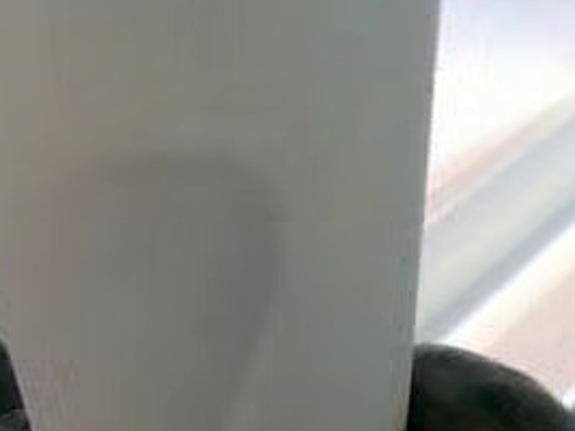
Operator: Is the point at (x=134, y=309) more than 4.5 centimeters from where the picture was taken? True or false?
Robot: true
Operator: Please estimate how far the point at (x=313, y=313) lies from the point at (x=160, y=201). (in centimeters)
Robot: About 1.5 centimeters apart.
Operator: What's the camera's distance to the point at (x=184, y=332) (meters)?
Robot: 0.063 meters from the camera.
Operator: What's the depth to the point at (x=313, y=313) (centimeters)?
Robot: The camera is 6.7 centimeters from the point at (x=313, y=313).
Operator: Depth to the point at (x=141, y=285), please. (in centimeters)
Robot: Somewhere near 6.2 centimeters.
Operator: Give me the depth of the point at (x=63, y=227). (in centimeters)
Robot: Close to 6.0 centimeters.
